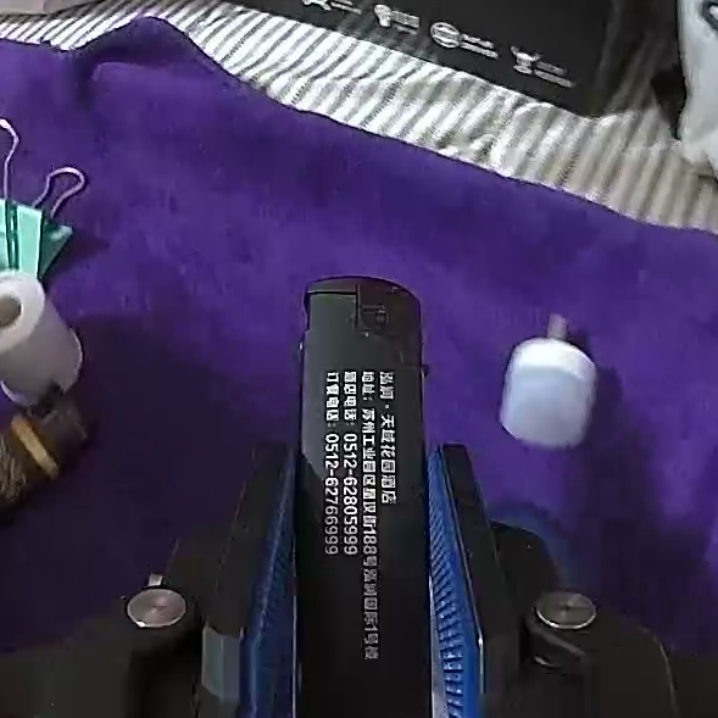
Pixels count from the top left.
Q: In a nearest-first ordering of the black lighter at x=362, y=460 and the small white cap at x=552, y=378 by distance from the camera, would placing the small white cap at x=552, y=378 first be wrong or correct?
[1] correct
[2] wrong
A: 2
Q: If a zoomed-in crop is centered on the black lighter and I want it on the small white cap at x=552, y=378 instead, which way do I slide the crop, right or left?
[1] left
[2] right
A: 2
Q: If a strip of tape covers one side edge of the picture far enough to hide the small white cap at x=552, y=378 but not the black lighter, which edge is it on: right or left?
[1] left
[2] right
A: 2
